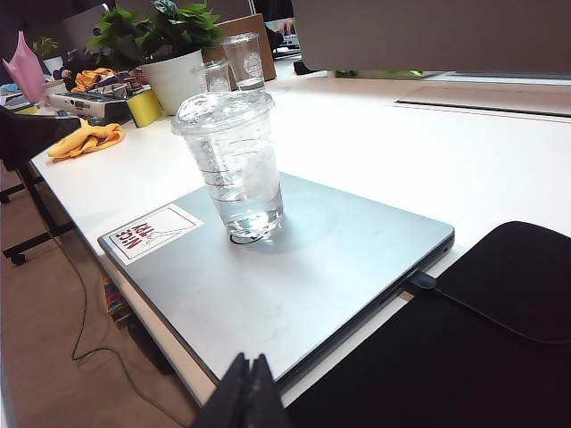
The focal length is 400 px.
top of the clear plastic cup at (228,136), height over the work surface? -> approx. 0.150 metres
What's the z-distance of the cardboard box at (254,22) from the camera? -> approx. 1.103 metres
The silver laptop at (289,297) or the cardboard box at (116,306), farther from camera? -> the cardboard box
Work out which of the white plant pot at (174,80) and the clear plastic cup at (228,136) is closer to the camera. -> the clear plastic cup
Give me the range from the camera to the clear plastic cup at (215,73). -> approx. 0.920 metres
